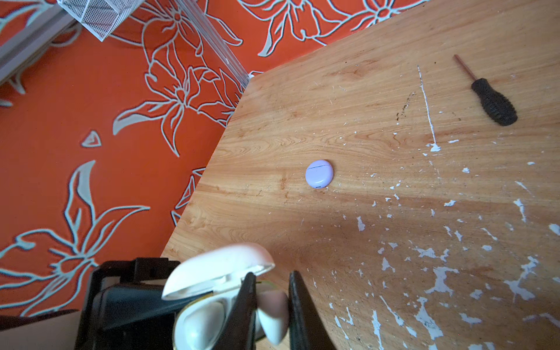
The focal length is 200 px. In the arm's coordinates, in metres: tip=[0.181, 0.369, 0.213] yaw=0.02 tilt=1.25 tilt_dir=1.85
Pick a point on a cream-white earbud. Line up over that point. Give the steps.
Cream-white earbud: pixel (273, 315)
Going straight down, the gripper lands at: (274, 282)
Error right in the picture ≈ 0.002 m
Error up in the picture ≈ -0.012 m
Picture right, in the arm's axes = (cos(yaw), sin(yaw)) = (cos(0.02), sin(0.02)) = (1.000, 0.020)
Picture up, in the arm's axes = (-sin(yaw), cos(yaw)) = (-0.020, 1.000)
Move = error right · picture right + error up · picture up = 0.002 · (1.000, 0.020) + (-0.012) · (-0.020, 1.000) = (0.002, -0.012) m
New position = tip + move = (0.181, 0.369) + (0.002, -0.012) = (0.183, 0.357) m
Distance to move = √(0.002² + (-0.012)²) = 0.012 m
Lined up before the move (within 0.02 m)? 0.012 < 0.02, so yes
